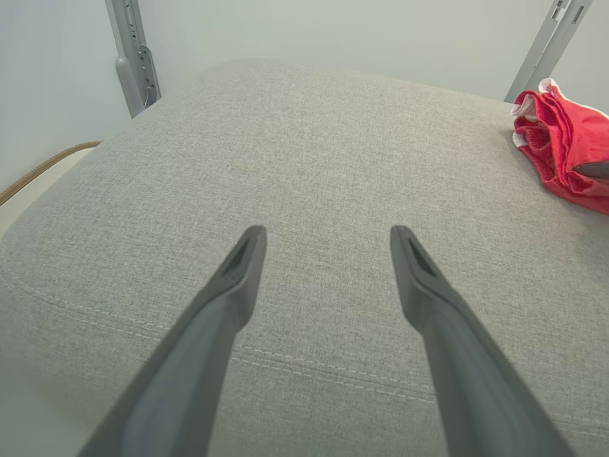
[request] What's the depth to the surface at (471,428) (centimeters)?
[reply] That's 5.4 centimeters.
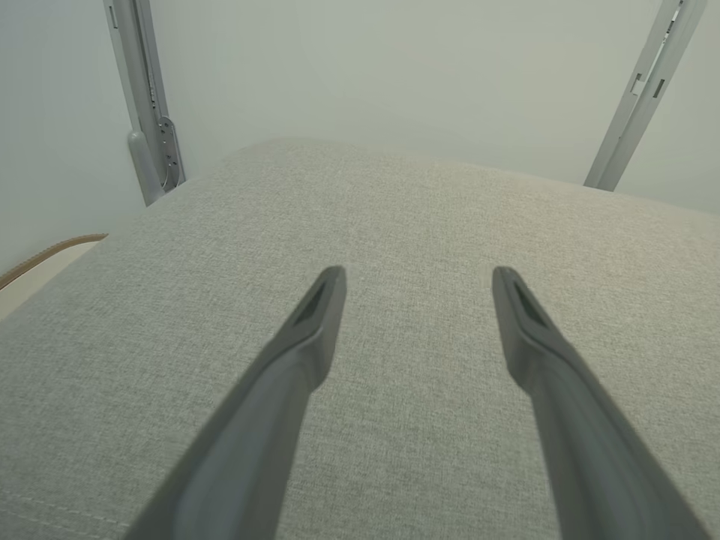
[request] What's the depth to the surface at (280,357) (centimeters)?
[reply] That's 7.7 centimeters.
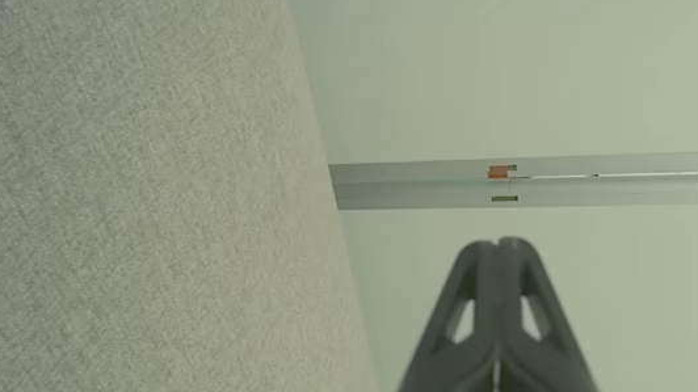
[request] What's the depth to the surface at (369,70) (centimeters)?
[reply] That's 77.0 centimeters.
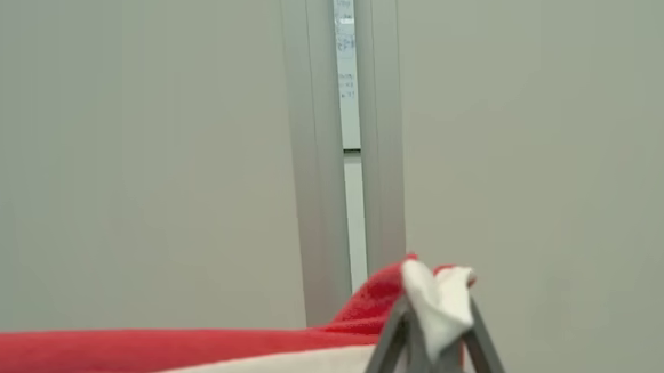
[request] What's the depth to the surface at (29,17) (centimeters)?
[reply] That's 49.3 centimeters.
